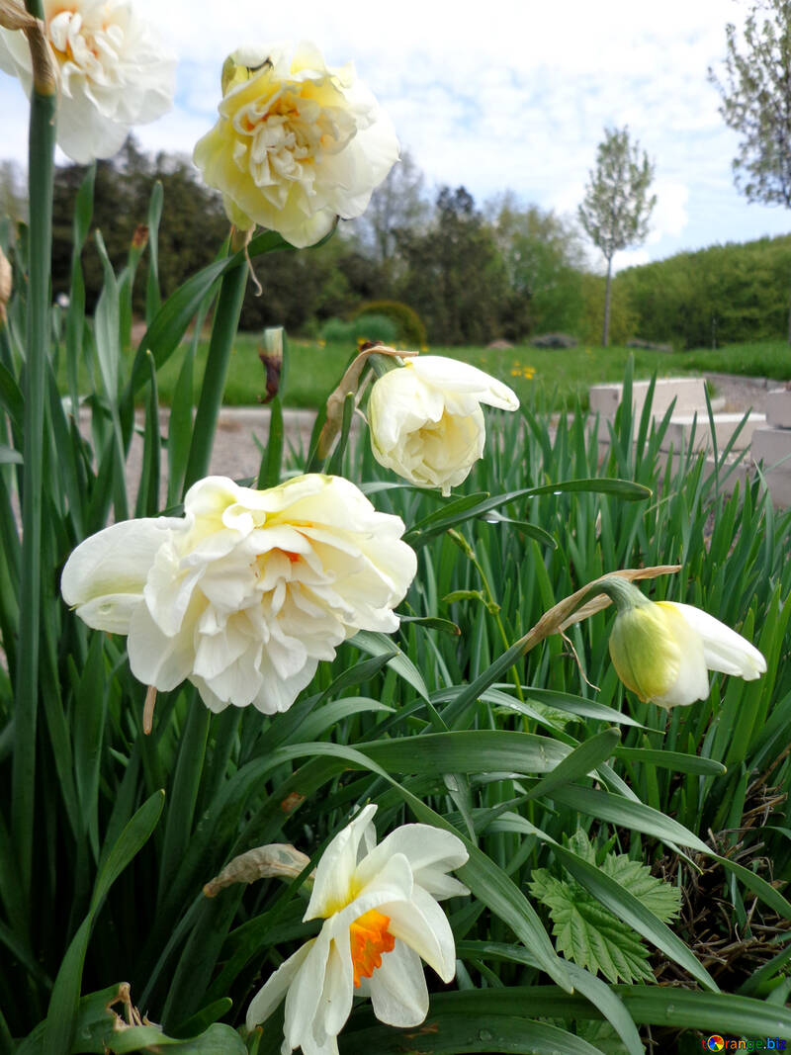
Prompt: What's the distance from my viewpoint to the green leaf at (614, 900) (meters)? Roughly is fine.
Response: approx. 0.35 m

Prompt: Let me check the distance from the flower stem at (31, 469) to the green leaf at (614, 900). Give it in meters. Roughly is fine.
Response: approx. 0.23 m

Prompt: Along the viewing direction, how far away is the flower stem at (31, 469) (meters)? Roughly is fine.
Response: approx. 0.35 m

